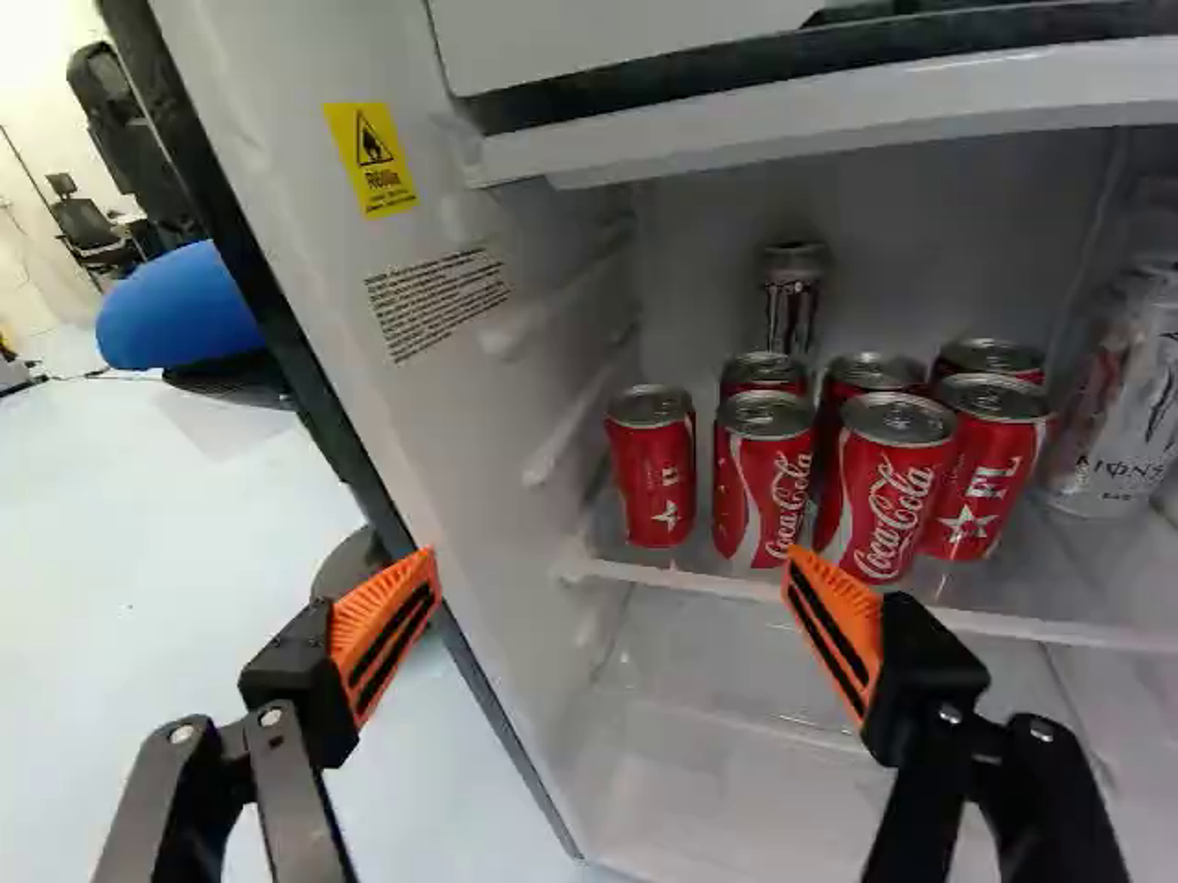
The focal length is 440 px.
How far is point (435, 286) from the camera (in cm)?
18.1
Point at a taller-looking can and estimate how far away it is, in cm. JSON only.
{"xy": [648, 418], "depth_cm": 25.9}
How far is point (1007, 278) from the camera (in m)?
0.353
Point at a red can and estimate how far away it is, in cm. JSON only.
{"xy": [762, 424], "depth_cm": 24.0}
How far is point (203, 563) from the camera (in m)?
0.930
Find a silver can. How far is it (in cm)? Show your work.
Location: (792, 276)
Opposite edges: (766, 300), (819, 300)
Apparent size = 819 - 766 = 53 px
Actual size ≈ 4.1 cm
Distance = focal length × actual size / apparent size = 440 × 4.1 / 53 = 34.0 cm
